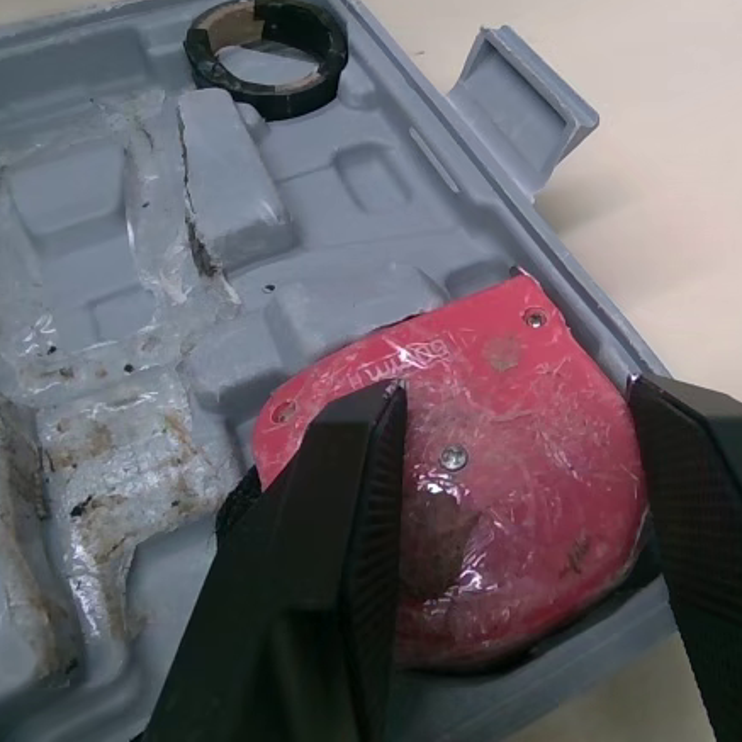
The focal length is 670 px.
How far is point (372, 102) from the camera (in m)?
0.178
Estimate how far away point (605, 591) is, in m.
0.094
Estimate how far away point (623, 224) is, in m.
0.169
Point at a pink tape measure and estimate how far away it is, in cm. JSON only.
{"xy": [467, 438], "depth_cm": 10.5}
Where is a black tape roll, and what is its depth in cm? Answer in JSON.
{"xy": [265, 92], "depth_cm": 17.3}
